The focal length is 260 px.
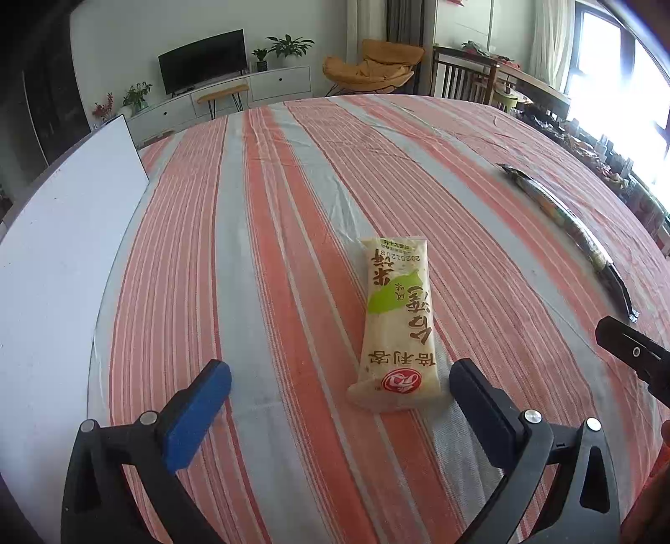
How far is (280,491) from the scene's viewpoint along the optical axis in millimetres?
81

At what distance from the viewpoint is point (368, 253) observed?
141 mm

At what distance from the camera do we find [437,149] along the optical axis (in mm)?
256

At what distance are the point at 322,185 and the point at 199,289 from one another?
127 millimetres

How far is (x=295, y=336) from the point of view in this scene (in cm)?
12.5

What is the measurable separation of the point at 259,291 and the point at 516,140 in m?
0.49

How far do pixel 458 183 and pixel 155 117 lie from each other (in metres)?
2.88

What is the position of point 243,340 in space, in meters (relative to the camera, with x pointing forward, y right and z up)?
(0.123, -0.048, -0.027)

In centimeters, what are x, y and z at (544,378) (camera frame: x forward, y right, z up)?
(10.4, 11.6, -5.1)

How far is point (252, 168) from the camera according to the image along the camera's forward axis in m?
0.23

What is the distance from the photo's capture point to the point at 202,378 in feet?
0.29

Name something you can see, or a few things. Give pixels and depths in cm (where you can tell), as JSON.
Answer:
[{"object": "striped tablecloth", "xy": [273, 209], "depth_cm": 18.5}, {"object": "white board", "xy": [62, 251]}]

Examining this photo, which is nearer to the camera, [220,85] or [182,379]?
[182,379]

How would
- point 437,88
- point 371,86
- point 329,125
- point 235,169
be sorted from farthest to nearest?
1. point 437,88
2. point 371,86
3. point 329,125
4. point 235,169

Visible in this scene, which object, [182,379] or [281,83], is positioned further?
[281,83]

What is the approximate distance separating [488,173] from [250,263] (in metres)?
0.26

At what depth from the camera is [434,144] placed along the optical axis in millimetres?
267

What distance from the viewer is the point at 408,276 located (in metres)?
0.13
